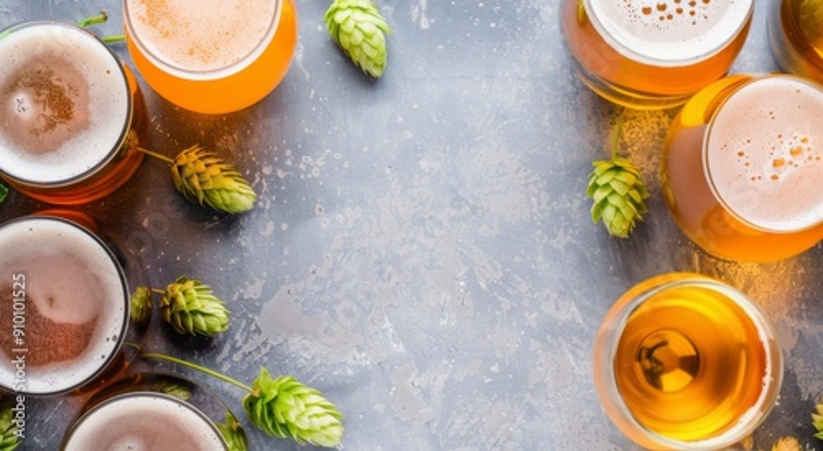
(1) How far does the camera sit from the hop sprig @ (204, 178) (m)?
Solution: It's roughly 0.786 metres from the lens.
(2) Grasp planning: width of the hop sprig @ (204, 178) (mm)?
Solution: Looks like 24 millimetres.
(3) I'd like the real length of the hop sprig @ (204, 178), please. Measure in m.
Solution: It measures roughly 0.065 metres.
